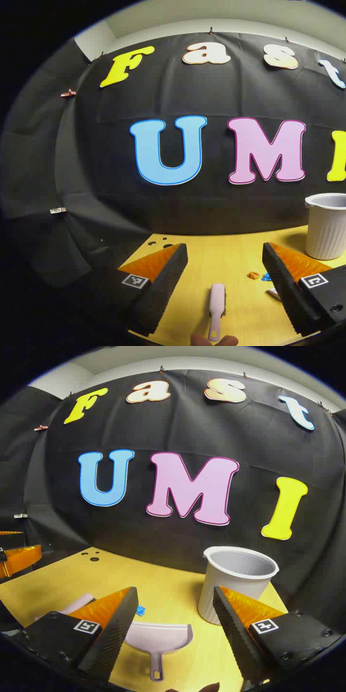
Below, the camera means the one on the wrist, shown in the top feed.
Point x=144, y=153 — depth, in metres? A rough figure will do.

It's 0.63 m away.

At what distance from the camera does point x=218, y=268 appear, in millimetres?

Close to 423 mm.

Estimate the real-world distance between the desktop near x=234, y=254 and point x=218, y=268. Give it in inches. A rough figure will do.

About 4 in, straight-line.

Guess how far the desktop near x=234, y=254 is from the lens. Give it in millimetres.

I'd estimate 481 mm.

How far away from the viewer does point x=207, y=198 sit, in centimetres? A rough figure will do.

Somewhere near 59 cm.

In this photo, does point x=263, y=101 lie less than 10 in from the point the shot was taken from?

nope

